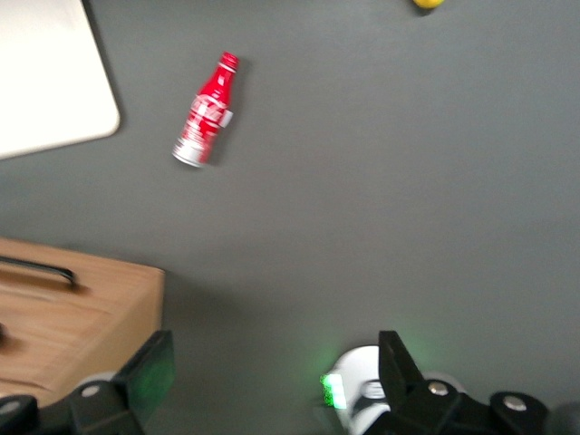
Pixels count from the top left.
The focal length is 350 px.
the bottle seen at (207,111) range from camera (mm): 549
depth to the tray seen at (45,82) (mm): 584
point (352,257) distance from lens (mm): 666
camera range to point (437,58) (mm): 563
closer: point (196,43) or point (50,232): point (196,43)
